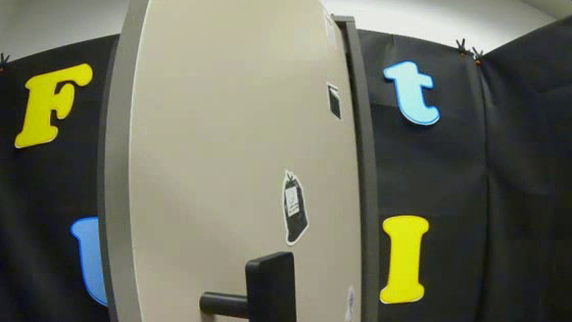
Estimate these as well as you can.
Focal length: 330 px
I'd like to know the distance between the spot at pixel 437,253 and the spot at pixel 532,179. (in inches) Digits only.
16.6

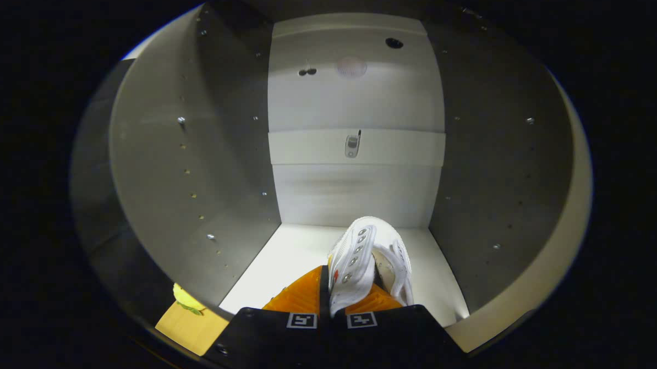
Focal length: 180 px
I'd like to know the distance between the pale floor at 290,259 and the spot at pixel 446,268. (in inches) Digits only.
10.3

